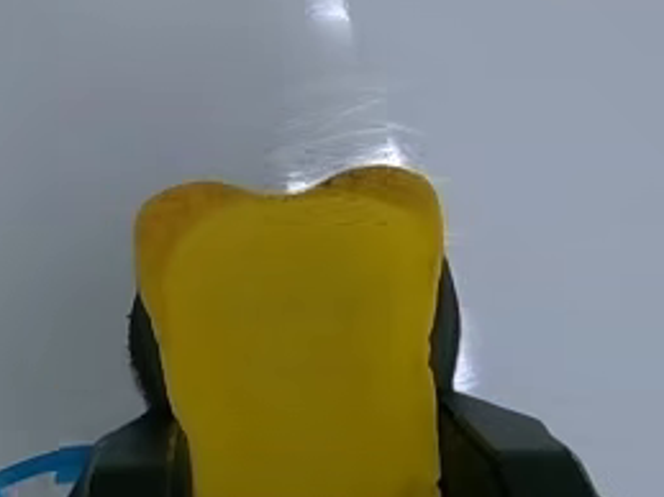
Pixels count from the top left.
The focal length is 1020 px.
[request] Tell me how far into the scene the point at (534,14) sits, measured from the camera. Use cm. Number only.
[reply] 13.6
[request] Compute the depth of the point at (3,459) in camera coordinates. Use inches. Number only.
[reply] 4.5
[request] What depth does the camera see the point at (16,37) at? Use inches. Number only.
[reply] 5.3
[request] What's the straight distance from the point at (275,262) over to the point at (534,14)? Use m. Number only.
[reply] 0.062
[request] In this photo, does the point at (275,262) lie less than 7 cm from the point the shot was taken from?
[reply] No
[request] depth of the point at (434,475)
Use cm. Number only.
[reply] 8.6
